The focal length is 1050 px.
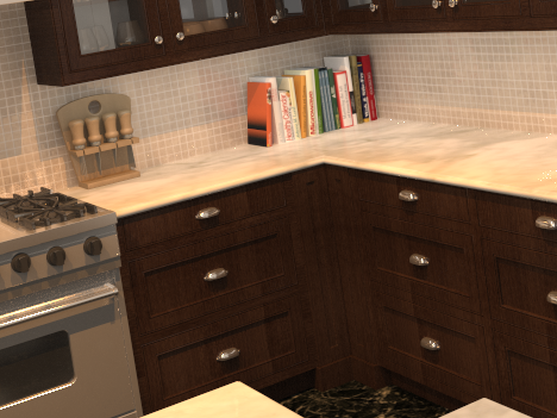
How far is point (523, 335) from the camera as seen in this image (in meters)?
3.39

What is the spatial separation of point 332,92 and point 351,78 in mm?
132

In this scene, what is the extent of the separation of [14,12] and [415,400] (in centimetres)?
212

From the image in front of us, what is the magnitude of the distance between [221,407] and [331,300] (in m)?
2.29

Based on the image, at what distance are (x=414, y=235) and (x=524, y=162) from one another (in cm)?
48

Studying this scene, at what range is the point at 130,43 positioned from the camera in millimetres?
3984

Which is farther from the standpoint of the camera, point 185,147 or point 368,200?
point 185,147

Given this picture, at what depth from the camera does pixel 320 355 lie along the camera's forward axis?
423 centimetres

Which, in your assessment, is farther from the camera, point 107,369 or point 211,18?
point 211,18

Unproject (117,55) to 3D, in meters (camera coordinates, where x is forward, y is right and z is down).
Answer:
(3.95, -0.61, -0.58)

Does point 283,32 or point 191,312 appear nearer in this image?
point 191,312

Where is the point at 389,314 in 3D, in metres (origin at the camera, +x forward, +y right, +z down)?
(4.03, 0.42, 0.39)

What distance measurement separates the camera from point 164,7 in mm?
4026

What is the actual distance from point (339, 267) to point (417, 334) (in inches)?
18.3

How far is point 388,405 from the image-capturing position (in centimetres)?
404

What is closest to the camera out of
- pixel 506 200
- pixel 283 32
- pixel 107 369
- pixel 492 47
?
pixel 506 200

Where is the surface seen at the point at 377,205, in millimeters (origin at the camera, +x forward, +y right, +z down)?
(3899, 365, -15)

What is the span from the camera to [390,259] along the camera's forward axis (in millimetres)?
3931

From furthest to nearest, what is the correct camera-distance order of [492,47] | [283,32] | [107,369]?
[283,32], [492,47], [107,369]

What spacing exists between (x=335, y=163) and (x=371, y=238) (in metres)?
0.32

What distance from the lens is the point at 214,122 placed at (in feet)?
14.9

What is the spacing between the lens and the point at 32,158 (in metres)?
4.15

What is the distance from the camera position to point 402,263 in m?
3.87
